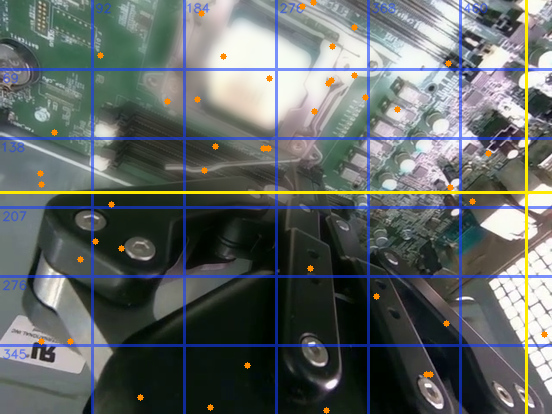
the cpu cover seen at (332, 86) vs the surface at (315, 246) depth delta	0.069 meters
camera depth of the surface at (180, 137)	0.188 meters
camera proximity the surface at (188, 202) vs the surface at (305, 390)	the surface at (305, 390)
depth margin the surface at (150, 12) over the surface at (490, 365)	0.069 meters
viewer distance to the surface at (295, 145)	0.184 meters
